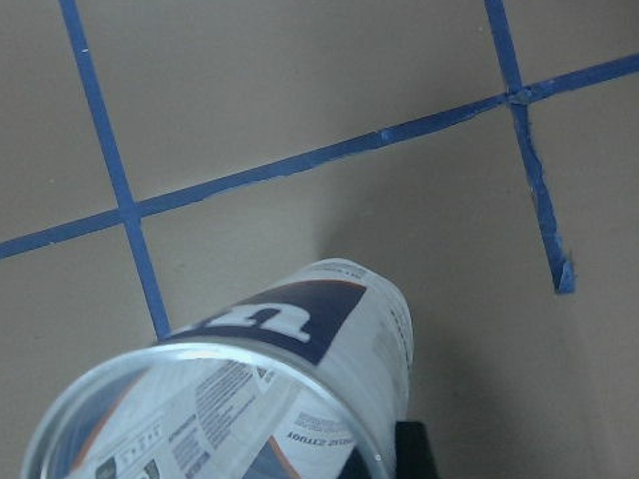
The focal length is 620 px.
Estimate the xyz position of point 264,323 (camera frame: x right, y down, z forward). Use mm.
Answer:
(-14, 22, 162)

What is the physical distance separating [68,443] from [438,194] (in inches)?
10.14

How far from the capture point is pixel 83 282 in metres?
0.398

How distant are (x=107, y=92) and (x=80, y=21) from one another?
46 mm

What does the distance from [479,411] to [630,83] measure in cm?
21.0

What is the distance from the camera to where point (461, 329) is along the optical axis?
0.367m

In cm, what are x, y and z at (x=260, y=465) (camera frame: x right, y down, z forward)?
(-2.0, 7.7, 21.2)

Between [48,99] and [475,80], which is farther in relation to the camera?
[48,99]

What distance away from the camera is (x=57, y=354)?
0.405m

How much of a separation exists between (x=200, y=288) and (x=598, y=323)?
240 millimetres

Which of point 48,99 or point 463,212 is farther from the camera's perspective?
point 48,99

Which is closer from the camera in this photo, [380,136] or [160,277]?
[380,136]

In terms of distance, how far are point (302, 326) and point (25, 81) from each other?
31.3cm

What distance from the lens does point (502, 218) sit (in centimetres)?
35.8

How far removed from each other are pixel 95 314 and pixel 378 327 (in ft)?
0.829

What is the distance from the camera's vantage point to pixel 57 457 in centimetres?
15.3

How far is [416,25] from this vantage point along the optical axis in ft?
1.165

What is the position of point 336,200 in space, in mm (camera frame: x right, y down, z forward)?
(10, -24, 371)

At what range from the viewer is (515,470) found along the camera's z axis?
1.213ft

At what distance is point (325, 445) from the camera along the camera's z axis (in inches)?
8.99

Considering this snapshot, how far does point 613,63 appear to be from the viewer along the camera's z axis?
34.2 cm
